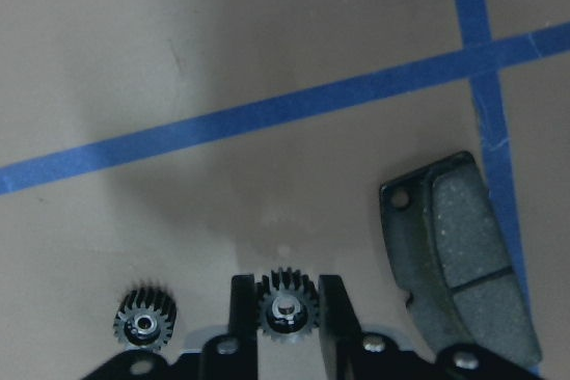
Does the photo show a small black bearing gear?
yep
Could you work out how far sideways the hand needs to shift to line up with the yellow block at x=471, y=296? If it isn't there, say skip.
skip
